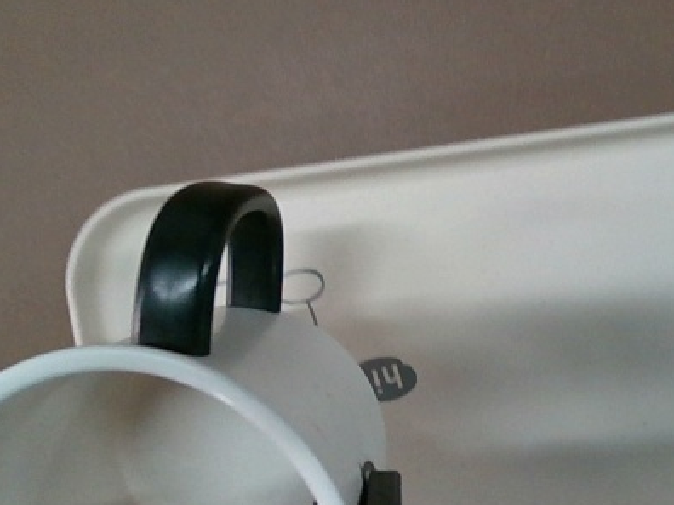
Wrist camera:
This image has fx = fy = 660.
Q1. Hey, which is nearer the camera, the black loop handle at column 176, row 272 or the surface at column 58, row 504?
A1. The black loop handle at column 176, row 272.

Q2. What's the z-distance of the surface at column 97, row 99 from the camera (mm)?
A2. 253 mm.

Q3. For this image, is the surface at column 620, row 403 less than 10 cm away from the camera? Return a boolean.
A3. False

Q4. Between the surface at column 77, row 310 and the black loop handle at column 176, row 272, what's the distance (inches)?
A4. 5.1 in.

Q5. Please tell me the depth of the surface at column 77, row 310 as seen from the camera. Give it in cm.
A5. 24.6 cm.

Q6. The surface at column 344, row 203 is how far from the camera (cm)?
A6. 23.8 cm.

